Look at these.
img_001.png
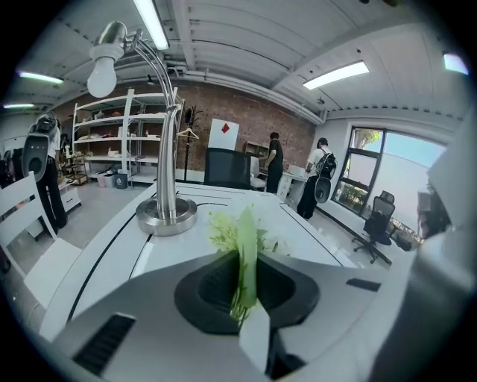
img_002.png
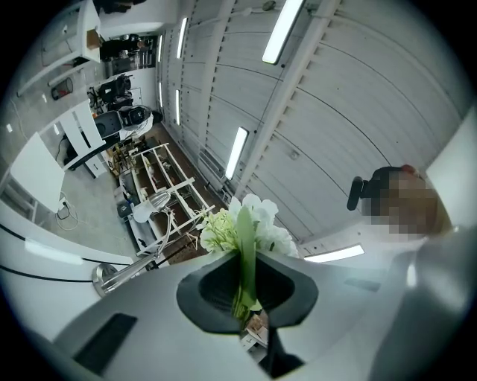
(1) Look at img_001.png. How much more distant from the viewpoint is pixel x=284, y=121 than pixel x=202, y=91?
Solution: My estimate is 0.69 meters.
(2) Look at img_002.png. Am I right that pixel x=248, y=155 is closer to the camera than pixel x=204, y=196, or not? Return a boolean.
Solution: True
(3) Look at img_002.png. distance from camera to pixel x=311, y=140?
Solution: About 1.31 meters from the camera.
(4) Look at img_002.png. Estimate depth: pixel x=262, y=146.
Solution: 1.85 meters.
